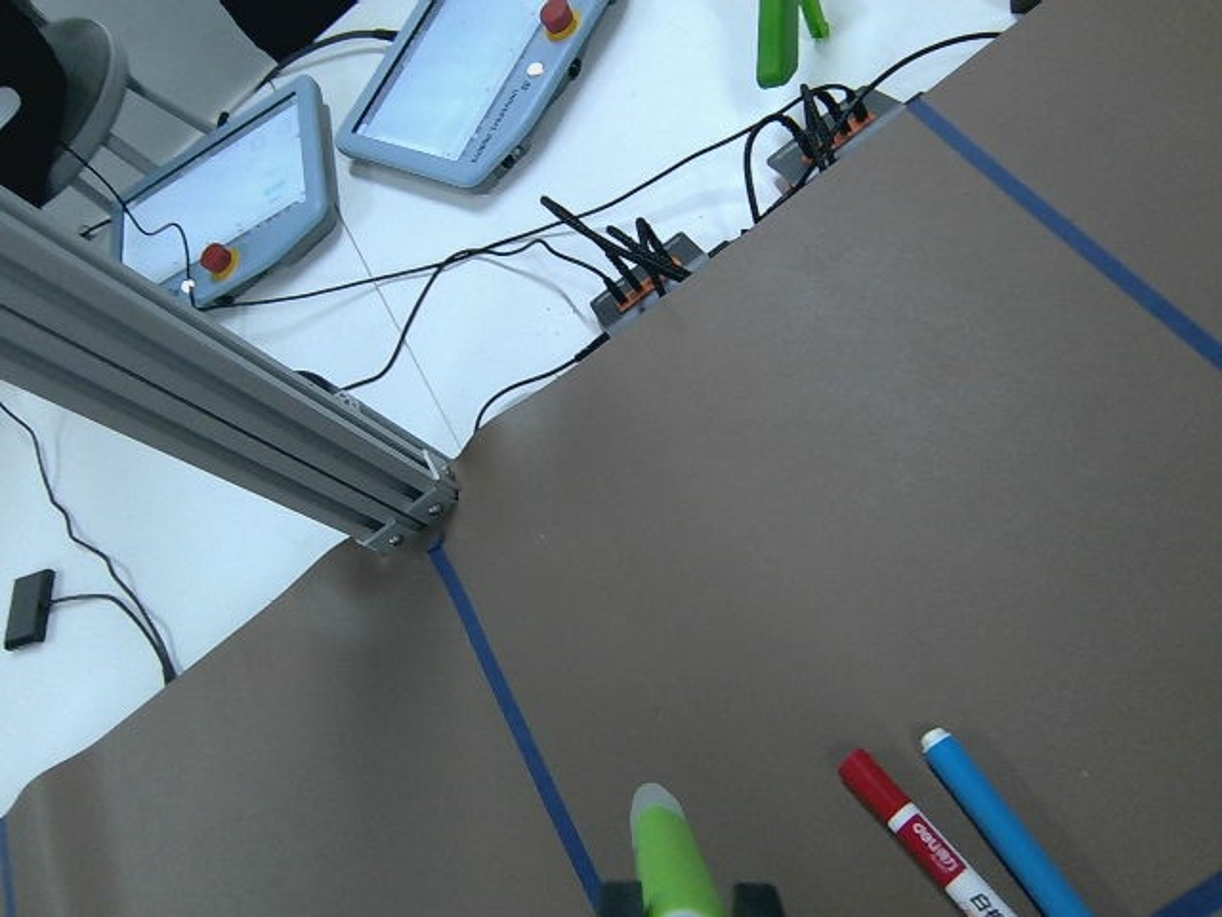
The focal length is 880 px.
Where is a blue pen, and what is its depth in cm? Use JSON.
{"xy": [1020, 851], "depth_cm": 35.2}
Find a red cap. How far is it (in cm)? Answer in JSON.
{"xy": [860, 768], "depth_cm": 39.8}
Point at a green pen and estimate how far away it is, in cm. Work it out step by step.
Position in the image: (676, 883)
Edges: (636, 860), (696, 847)
Span in the image = sqrt((696 - 636)^2 + (860 - 847)^2) = 61 px
Physical span ≈ 1.2 cm
Depth = focal length * physical span / span in the image = 880 * 1.2 / 61 = 17.3 cm
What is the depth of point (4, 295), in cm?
33.7
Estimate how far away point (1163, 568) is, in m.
0.38
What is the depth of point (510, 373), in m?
0.75
